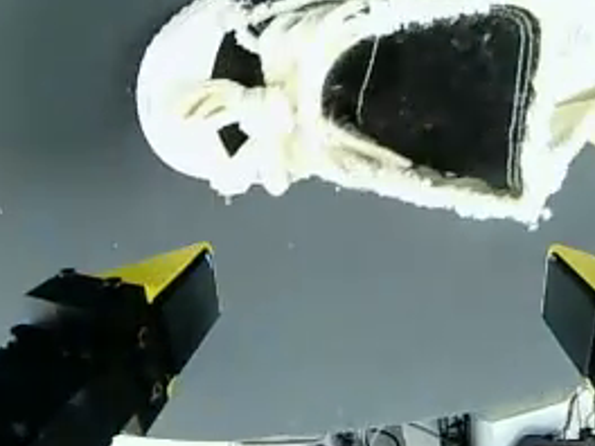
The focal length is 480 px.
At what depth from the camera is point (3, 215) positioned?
0.295 m

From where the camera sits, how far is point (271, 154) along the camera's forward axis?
0.595 ft

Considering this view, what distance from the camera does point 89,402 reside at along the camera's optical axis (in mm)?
68

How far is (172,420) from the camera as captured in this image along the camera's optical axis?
0.361m

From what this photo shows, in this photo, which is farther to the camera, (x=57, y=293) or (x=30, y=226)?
(x=30, y=226)

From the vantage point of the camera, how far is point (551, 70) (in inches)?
4.91

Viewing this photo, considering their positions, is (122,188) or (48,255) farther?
(48,255)

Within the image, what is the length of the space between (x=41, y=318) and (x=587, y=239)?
0.977ft

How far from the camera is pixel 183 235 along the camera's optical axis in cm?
28.3

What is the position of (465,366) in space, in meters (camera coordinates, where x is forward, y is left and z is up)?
(0.316, -0.112, -0.108)

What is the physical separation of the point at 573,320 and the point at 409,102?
92mm

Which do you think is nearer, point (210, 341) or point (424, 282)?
point (424, 282)

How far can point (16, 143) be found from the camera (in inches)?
10.63

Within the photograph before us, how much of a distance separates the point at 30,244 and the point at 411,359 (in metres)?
0.270

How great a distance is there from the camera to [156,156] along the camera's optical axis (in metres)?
0.263

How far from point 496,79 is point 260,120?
85 millimetres

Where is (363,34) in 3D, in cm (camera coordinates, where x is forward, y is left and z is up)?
(14.4, -2.1, 6.1)

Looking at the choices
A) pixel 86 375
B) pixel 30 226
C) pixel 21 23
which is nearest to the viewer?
pixel 86 375

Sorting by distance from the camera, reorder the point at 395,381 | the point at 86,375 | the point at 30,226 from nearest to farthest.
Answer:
the point at 86,375 → the point at 30,226 → the point at 395,381

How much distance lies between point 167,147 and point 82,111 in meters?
0.083

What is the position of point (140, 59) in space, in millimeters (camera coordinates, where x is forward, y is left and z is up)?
(240, 88, 83)

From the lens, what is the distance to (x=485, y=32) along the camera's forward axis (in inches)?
5.24

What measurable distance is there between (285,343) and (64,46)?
0.745 feet
